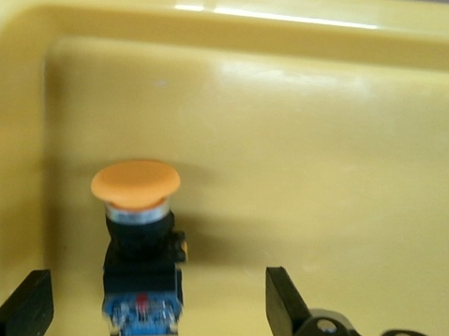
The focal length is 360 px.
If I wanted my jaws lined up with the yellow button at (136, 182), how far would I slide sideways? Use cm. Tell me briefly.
Maybe 1.0 cm left.
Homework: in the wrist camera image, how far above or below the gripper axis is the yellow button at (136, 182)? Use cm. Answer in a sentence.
Offset is 4.3 cm up.
